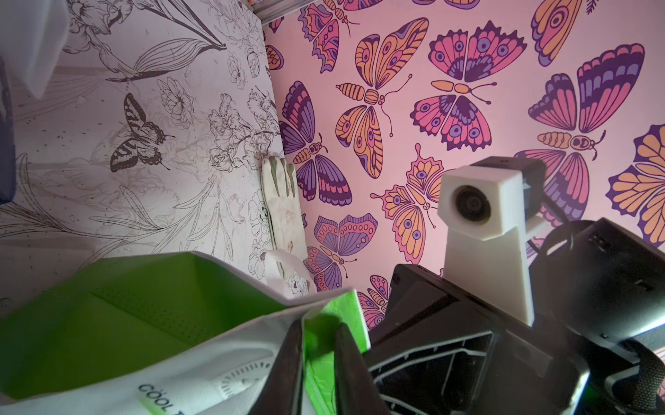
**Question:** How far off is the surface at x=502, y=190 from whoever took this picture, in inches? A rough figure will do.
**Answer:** ~4 in

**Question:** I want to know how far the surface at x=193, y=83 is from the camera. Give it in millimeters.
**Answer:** ~356 mm

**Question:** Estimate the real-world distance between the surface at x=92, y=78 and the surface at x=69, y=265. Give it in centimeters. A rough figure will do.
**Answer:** ~18 cm

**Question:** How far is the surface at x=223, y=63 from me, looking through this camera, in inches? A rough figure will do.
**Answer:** ~17 in

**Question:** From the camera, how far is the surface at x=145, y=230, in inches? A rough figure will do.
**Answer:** ~11 in

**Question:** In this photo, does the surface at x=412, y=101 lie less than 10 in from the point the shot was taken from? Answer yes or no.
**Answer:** No

